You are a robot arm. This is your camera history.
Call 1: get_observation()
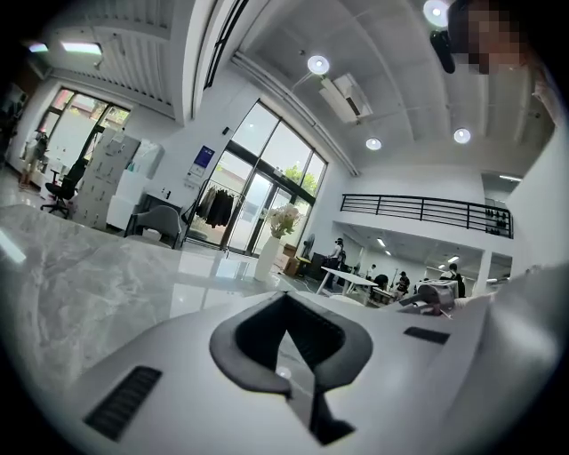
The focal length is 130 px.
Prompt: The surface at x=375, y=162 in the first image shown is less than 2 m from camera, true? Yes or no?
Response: no

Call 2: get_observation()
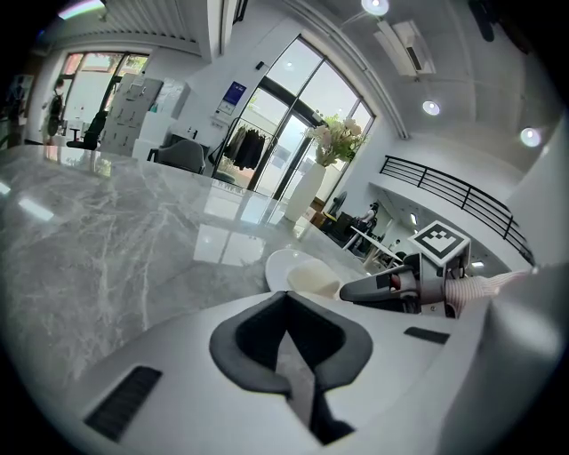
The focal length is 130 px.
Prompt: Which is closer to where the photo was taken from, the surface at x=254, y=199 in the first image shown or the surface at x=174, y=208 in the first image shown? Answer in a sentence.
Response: The surface at x=174, y=208 in the first image shown is closer.

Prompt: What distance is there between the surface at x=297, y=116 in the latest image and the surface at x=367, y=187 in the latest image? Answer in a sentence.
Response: It comes to 3.48 m.

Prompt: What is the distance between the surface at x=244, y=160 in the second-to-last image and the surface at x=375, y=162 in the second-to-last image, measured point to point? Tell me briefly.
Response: 5.35 m or so.

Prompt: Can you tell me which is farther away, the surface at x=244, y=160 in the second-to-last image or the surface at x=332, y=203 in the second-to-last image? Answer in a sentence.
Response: The surface at x=332, y=203 in the second-to-last image is the more distant one.

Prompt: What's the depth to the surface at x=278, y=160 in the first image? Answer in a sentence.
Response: I'd say 4.00 m.

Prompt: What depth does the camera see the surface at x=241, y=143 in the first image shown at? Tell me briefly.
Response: Somewhere near 3.25 m.

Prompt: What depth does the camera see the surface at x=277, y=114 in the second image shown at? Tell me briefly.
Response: Roughly 2.69 m.

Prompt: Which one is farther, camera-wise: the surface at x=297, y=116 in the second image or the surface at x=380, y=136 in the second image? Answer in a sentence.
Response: I'd go with the surface at x=380, y=136 in the second image.

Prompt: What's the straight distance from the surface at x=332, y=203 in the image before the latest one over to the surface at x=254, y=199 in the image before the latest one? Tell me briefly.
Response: Around 3.15 m, point to point.

